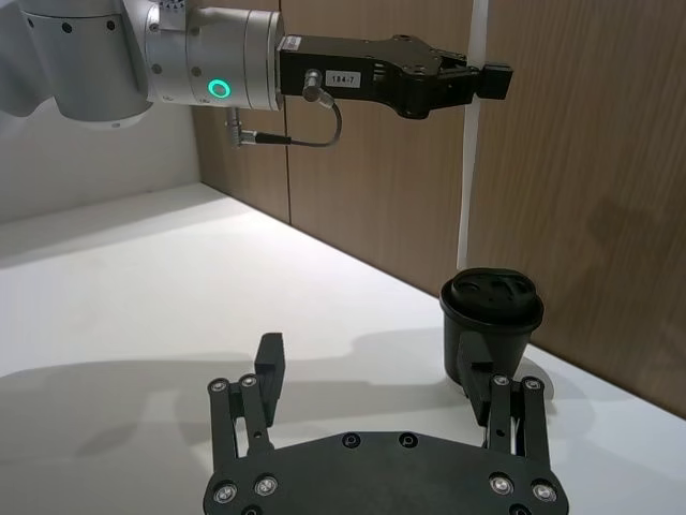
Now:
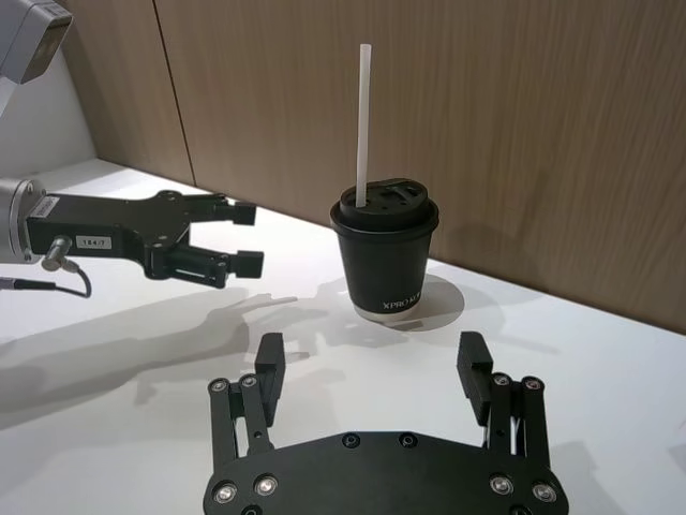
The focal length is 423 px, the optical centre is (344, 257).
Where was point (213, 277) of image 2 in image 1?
moved
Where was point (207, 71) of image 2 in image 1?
[322, 130]
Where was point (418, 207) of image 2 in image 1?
[524, 306]
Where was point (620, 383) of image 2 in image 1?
out of view
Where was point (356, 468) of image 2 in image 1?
on the gripper
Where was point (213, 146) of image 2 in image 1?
[315, 194]
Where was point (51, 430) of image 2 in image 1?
[180, 453]
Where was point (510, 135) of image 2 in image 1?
[617, 242]
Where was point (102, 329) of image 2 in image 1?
[216, 362]
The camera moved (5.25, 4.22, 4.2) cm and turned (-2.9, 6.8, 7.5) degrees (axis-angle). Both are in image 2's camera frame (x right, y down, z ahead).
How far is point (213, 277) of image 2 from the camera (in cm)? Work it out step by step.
Same point in image 1: it moved, so can't triangulate
Depth ≈ 28.4 cm
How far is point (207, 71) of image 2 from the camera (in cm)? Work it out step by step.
Same point in image 1: (322, 130)
Lens distortion: small
Corrected for the turn = (322, 130) rotated by (2.9, -6.8, -7.5) degrees = (252, 112)
Disparity in x = 252 − 207 = 45 px
Pixels from centre = 252 − 344 = -92 px
Depth = (focal length × move right − pixels from centre × move ahead) / disparity = (423 × 5.25 − (-92) × 4.2) / 45 = (2220.75 − (-386.4)) / 45 = 2607.15 / 45 = 57.9 cm
